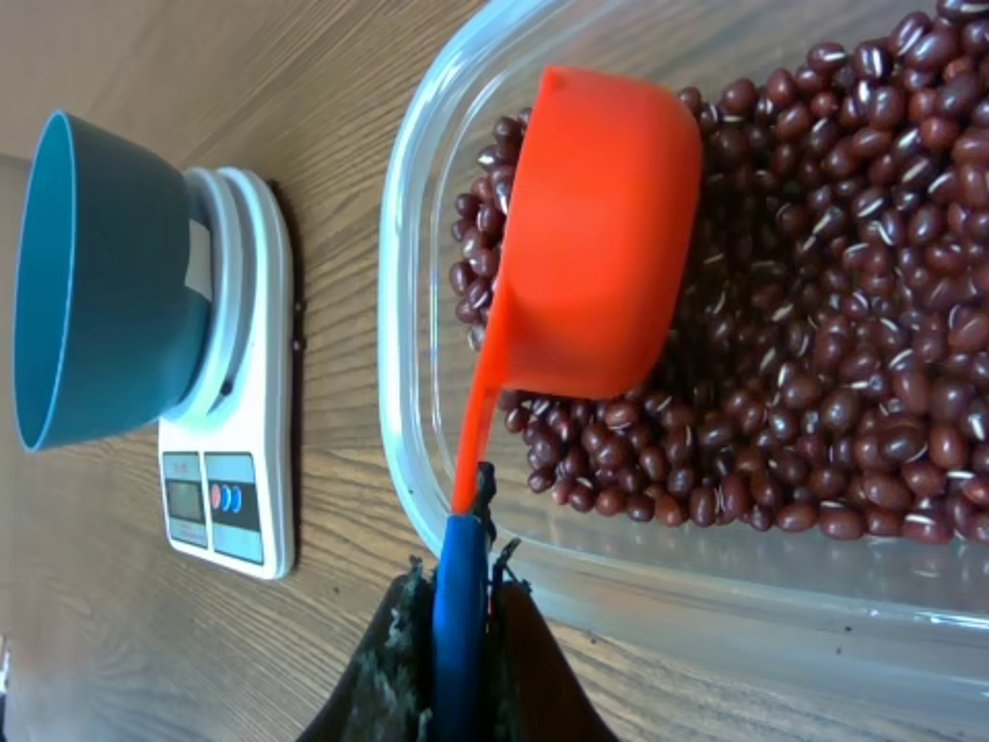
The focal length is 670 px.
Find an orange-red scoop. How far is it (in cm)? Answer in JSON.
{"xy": [606, 176], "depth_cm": 10.9}
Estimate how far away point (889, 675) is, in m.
0.137
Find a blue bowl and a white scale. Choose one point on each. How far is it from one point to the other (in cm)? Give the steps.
Blue bowl: at (112, 291), depth: about 28.0 cm
White scale: at (223, 431), depth: about 35.0 cm
Difference in the image plane: about 6.9 cm
Depth difference = 35.0 - 28.0 = 7.0 cm
Distance = sqrt(difference in the image plane^2 + depth difference^2) = sqrt(6.9^2 + 7.0^2) = 9.8 cm
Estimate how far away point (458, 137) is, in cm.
14.7
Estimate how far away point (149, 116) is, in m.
0.586
